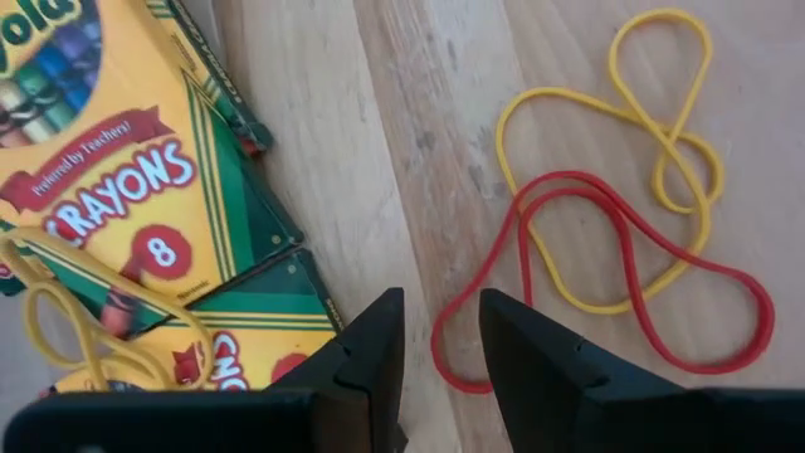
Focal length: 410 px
Is the yellow crayon pack @ [130, 178] further left than the gripper is?
1. Yes
2. No
1
Robot self-check: advance 28 mm in gripper direction; still short of the yellow crayon pack @ [130, 178]?
1. No
2. Yes
1
In its own camera frame, must the tool tip rise or drop to point straight at the yellow crayon pack @ [130, 178]?
1. up
2. down
1
